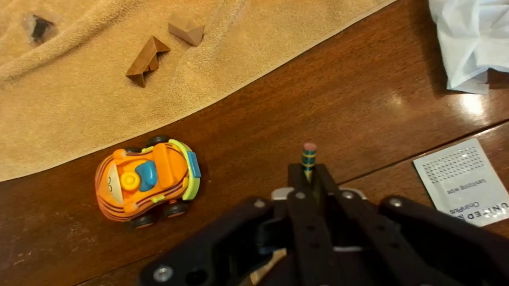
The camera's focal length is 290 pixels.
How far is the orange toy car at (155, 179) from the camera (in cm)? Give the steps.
Physical span: about 11.3 cm
Opposite edges: (97, 200), (198, 165)
Span in the image = sqrt((198 - 97)^2 + (200 - 165)^2) = 107 px
Distance from the camera = focal length * physical span / span in the image = 290 * 11.3 / 107 = 30.6 cm
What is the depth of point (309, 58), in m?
0.350
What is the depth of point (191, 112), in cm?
37.4
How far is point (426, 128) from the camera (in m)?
0.305
